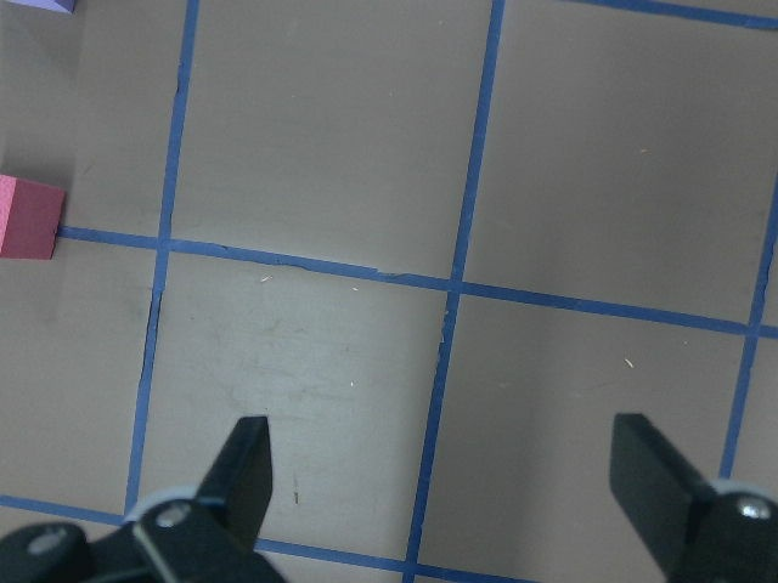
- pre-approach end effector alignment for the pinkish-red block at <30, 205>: 295mm left; 45mm up
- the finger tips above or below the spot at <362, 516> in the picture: above
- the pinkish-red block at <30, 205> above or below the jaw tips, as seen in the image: above
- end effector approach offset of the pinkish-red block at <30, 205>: 276mm
